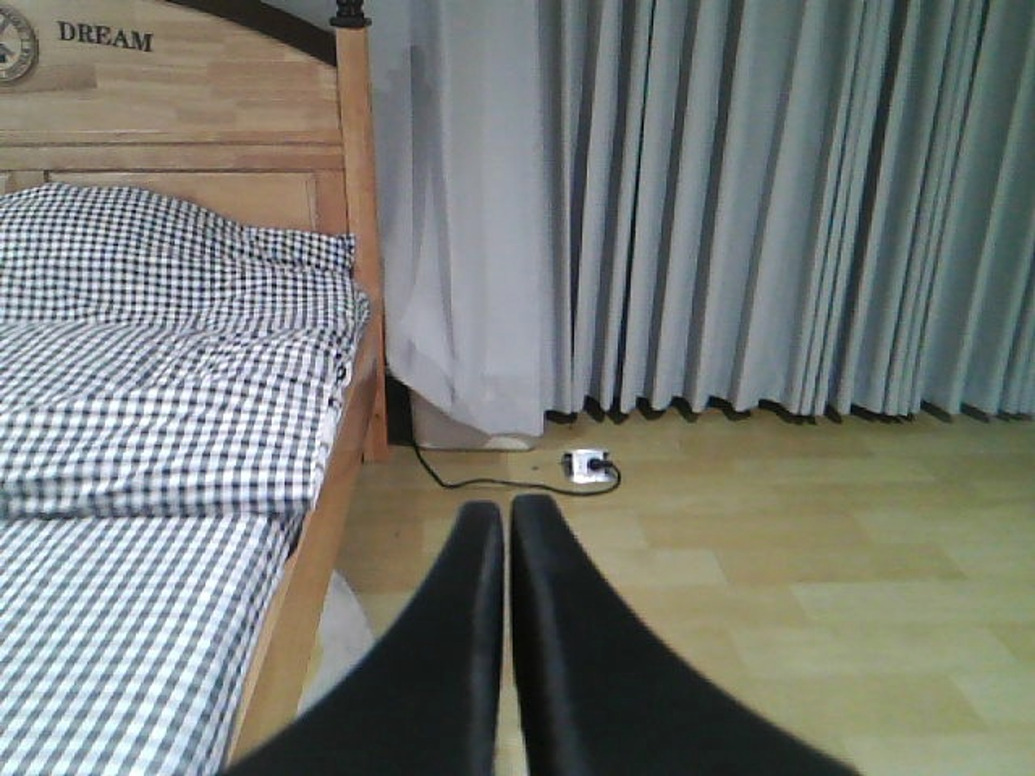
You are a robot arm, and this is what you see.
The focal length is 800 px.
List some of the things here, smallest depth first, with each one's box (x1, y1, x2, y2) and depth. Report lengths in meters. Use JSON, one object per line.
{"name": "checkered blanket", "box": [0, 517, 288, 776], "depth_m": 0.757}
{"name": "checkered blanket", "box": [0, 184, 369, 521], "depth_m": 1.177}
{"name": "wooden bed", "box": [0, 0, 387, 758], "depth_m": 1.712}
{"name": "white sheer curtain", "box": [365, 0, 556, 436], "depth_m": 1.873}
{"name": "white power strip", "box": [561, 448, 616, 485], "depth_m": 1.992}
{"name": "gray curtain", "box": [367, 0, 1035, 433], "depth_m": 2.094}

